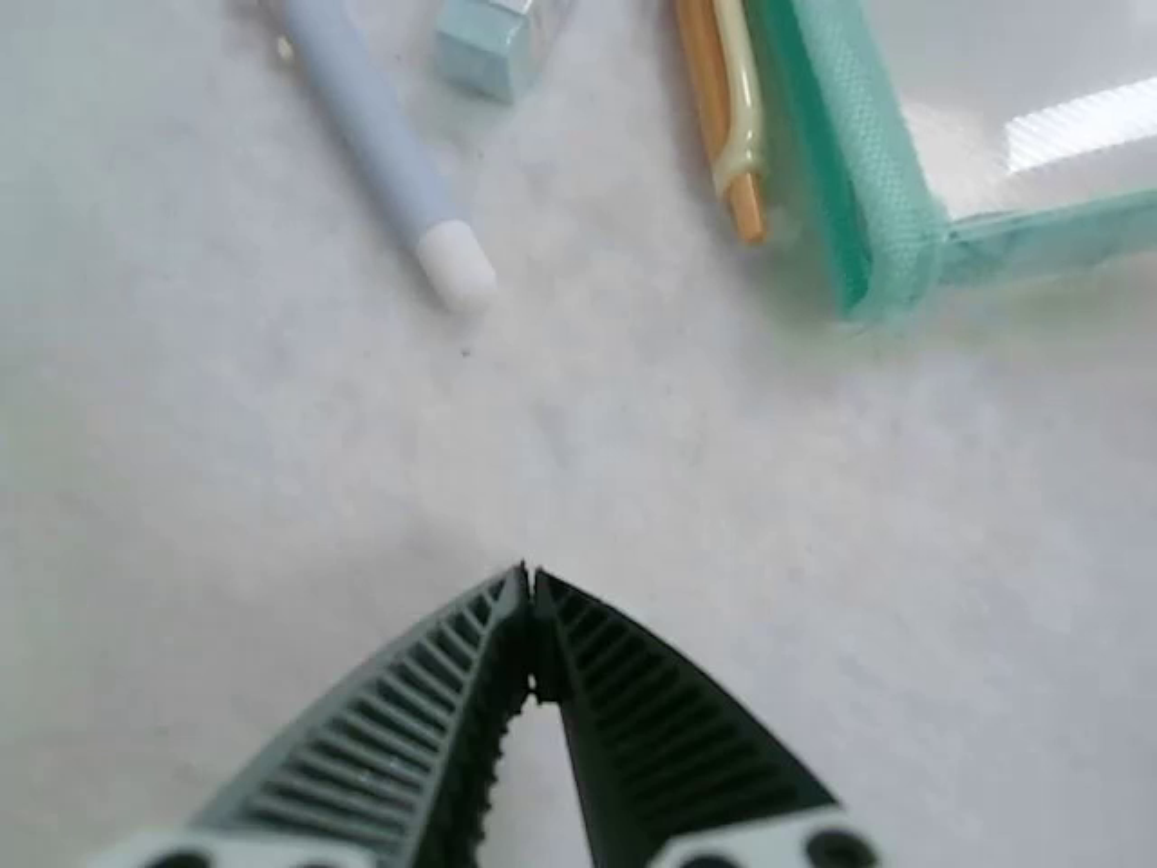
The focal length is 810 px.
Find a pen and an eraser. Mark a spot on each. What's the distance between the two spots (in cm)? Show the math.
Pen: pixel (729, 118), depth: about 18.2 cm
Eraser: pixel (492, 49), depth: about 17.8 cm
Difference across the image: about 5.4 cm
Depth difference = 18.2 - 17.8 = 0.4 cm
Total distance = sqrt(difference across the image^2 + depth difference^2) = sqrt(5.4^2 + 0.4^2) = 5.4 cm
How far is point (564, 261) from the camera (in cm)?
18.6
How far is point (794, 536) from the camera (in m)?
0.177
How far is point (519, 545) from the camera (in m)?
0.177
